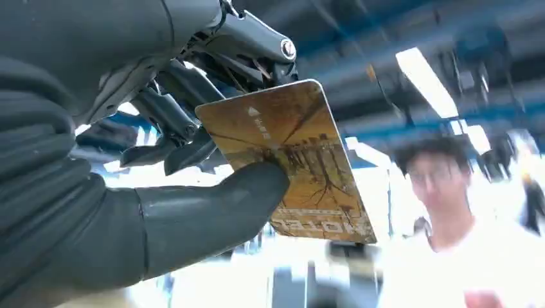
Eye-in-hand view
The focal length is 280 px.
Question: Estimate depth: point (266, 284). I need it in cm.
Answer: 61.0

